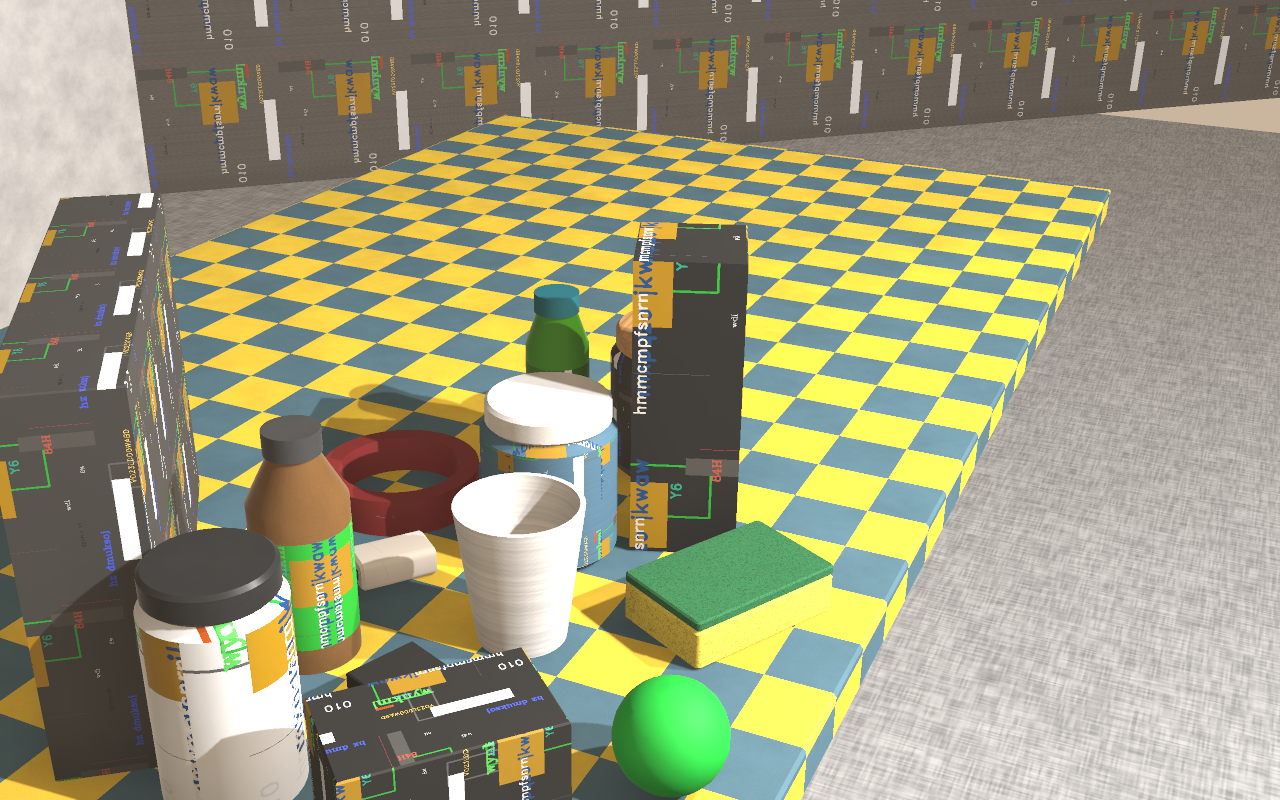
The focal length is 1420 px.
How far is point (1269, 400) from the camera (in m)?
2.73
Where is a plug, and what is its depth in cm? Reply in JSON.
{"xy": [394, 560], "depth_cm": 81.2}
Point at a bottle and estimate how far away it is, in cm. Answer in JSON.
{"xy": [309, 539], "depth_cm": 70.7}
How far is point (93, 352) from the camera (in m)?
0.62
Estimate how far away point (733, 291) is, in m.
0.78
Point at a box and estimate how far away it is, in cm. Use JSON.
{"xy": [686, 382], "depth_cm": 80.8}
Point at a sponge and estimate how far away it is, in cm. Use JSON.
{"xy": [727, 592], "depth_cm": 76.0}
